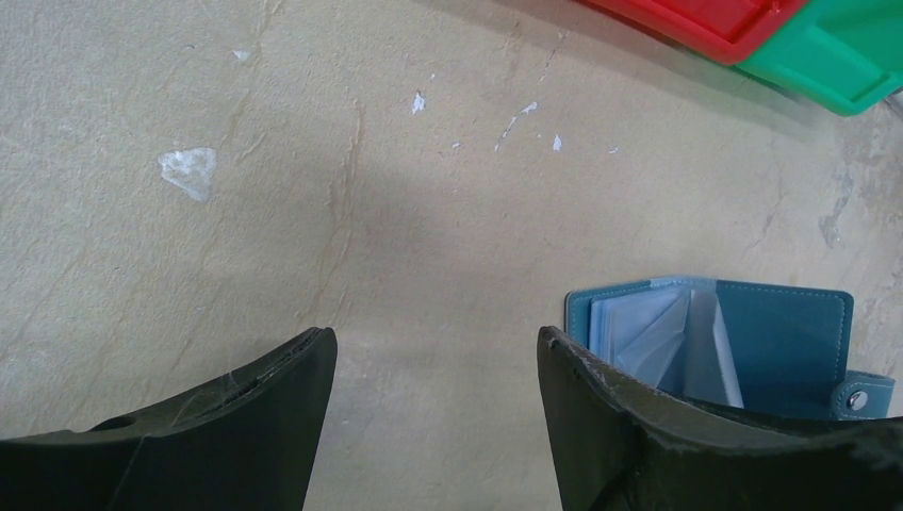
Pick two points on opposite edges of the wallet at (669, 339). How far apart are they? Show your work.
Actual span ≈ 13.9 cm
Opposite edges: (566, 329), (847, 357)
Span in the image = √((847 - 566)² + (357 - 329)²) = 282 px
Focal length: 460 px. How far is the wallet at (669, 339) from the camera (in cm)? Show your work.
Distance = focal length × actual span / span in the image = 460 × 13.9 / 282 = 22.7 cm
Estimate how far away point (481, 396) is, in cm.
21.6
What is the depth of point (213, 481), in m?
0.07
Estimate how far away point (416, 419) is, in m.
0.20
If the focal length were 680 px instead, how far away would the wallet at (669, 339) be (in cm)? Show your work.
Distance = focal length × actual span / span in the image = 680 × 13.9 / 282 = 33.5 cm
